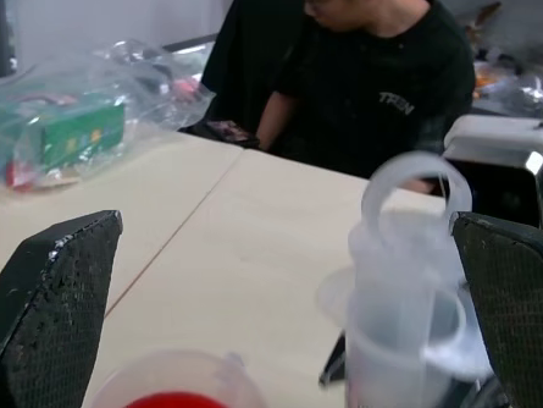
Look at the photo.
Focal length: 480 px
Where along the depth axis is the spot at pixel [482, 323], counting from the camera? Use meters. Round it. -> 0.10 meters
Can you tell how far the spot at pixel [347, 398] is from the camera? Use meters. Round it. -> 0.17 meters
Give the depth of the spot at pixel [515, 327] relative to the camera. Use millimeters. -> 83 millimeters
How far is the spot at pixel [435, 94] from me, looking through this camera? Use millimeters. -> 996 millimeters
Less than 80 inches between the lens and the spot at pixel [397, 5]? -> yes
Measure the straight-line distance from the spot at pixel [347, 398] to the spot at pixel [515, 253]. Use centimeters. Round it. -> 11 centimeters
